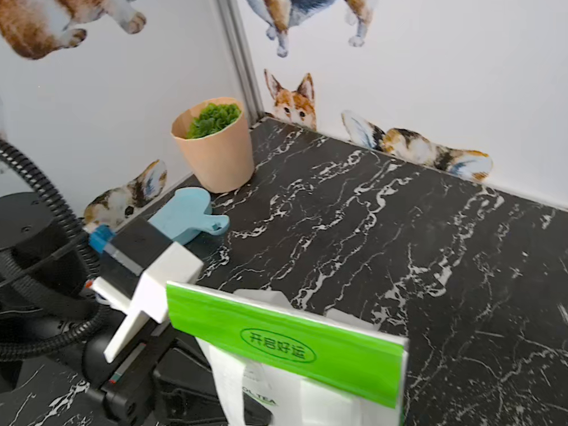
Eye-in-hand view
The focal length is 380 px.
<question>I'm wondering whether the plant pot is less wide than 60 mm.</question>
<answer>no</answer>
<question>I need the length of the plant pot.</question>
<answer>171 mm</answer>
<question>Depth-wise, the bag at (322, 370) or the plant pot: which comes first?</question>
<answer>the bag</answer>
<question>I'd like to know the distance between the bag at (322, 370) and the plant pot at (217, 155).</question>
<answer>529 mm</answer>
